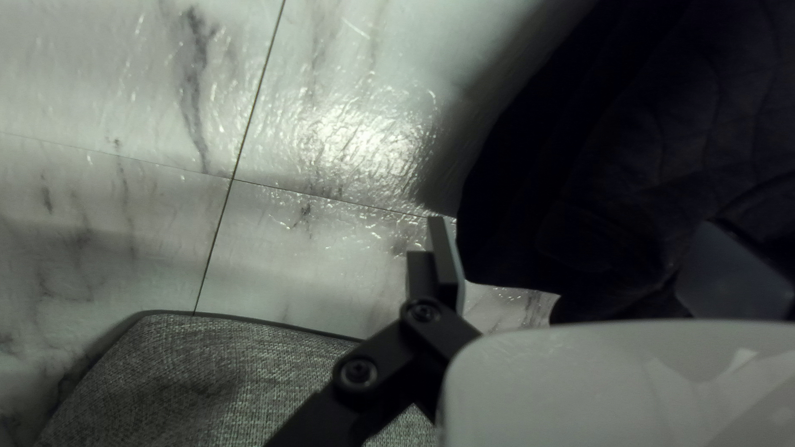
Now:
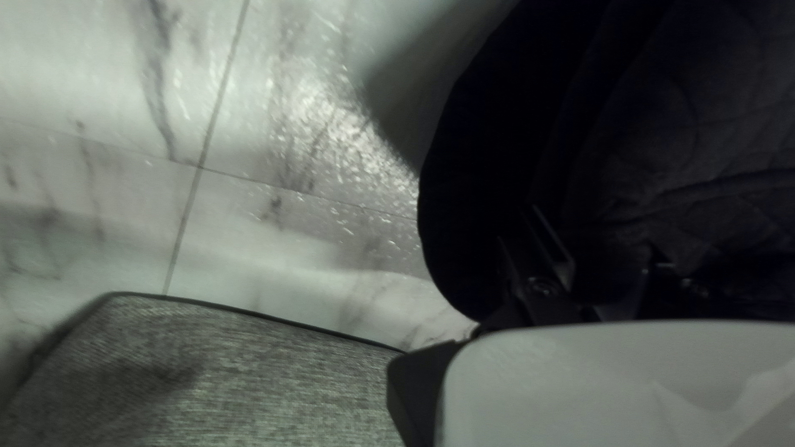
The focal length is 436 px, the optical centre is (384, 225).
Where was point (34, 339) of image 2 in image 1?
[63, 364]
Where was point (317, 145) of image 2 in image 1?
[347, 151]
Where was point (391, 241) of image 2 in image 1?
[418, 243]
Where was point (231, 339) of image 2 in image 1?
[266, 350]
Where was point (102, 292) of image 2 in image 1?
[133, 312]
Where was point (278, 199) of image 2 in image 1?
[308, 206]
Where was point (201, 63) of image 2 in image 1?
[236, 75]
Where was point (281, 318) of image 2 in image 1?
[308, 329]
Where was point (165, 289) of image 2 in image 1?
[195, 305]
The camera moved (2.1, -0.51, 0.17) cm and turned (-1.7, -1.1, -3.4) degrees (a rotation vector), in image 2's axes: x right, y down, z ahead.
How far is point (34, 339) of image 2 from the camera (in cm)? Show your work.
Match in image 1: (63, 364)
Lens distortion: small
Corrected for the turn = (63, 364) rotated by (1.7, 1.1, 3.4) degrees = (71, 330)
Parallax in x = 71 − 34 = 37 px
Pixels from centre = 71 − 384 = -313 px
Depth = (focal length × move right − pixels from centre × move ahead) ÷ parallax = (436 × 2.1 − (-313) × 0.17) ÷ 37 = (915.6 − (-53.21)) ÷ 37 = 968.81 ÷ 37 = 26.2 cm
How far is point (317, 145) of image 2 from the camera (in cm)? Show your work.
Match in image 1: (347, 151)
Lens distortion: small
Corrected for the turn = (347, 151) rotated by (1.7, 1.1, 3.4) degrees = (360, 136)
Parallax in x = 360 − 317 = 43 px
Pixels from centre = 360 − 384 = -24 px
Depth = (focal length × move right − pixels from centre × move ahead) ÷ parallax = (436 × 2.1 − (-24) × 0.17) ÷ 43 = (915.6 − (-4.08)) ÷ 43 = 919.68 ÷ 43 = 21.4 cm
